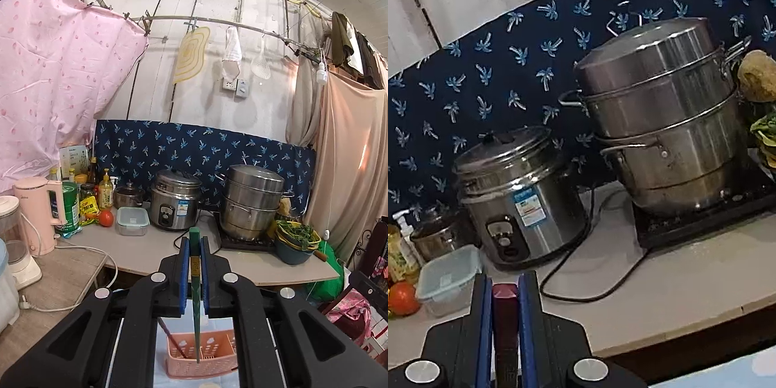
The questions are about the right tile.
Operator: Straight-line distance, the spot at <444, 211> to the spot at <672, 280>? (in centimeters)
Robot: About 68.8 cm.
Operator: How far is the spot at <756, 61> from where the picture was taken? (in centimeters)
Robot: About 79.4 cm.
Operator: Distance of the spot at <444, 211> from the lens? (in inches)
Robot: About 44.2 in.
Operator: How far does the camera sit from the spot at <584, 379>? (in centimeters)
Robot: About 7.6 cm.
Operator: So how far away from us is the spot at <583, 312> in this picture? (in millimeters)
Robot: About 699 mm.
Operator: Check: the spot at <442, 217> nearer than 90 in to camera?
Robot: Yes.
